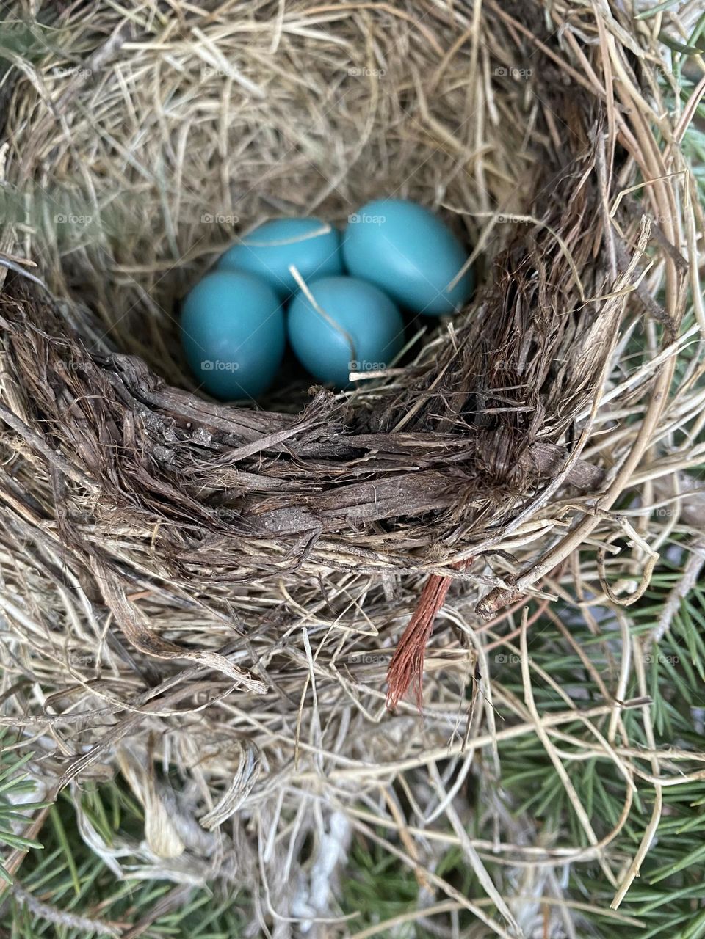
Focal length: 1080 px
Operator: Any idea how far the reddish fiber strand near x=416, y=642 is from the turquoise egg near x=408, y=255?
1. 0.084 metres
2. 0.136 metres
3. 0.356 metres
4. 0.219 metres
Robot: 1. 0.084 metres
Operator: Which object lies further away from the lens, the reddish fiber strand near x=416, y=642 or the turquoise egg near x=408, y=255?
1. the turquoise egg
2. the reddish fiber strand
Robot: 1. the turquoise egg
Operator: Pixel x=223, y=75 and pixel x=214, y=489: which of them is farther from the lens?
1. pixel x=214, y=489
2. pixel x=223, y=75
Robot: 2. pixel x=223, y=75
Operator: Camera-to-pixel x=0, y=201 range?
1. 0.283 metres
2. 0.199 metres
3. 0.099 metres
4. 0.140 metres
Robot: 2. 0.199 metres
